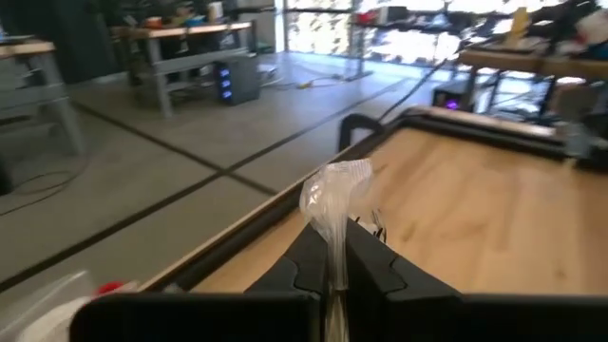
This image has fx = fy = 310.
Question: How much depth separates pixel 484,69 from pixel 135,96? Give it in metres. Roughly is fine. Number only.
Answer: 2.3

